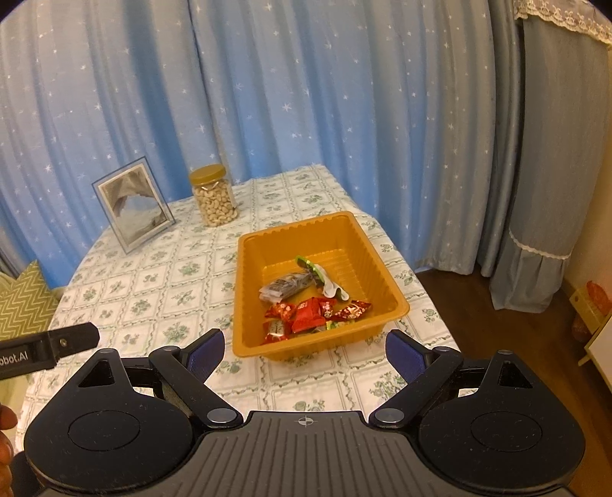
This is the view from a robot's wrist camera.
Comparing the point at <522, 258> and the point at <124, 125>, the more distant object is the point at <522, 258>.
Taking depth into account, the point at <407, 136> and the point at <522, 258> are 74.8 cm apart.
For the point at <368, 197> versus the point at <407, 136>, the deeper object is the point at <368, 197>.
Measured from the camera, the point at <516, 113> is 81.8 cm away.
